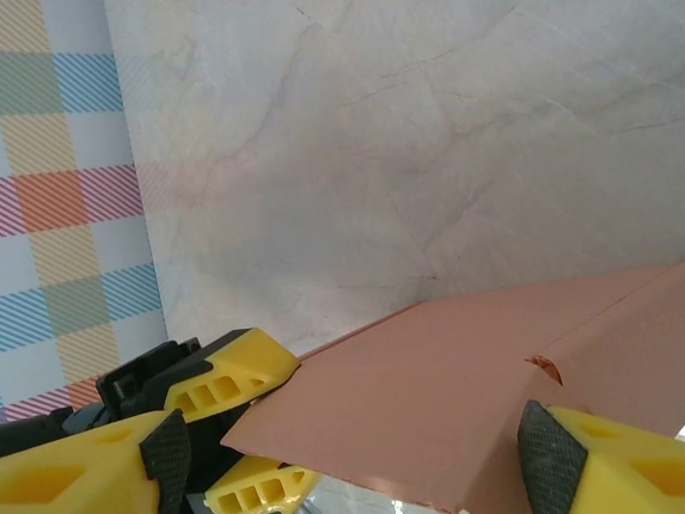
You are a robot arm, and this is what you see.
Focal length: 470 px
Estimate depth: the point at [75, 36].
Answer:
approx. 0.719 meters
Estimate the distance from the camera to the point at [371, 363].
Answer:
approx. 0.179 meters
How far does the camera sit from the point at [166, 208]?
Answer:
approx. 0.658 meters
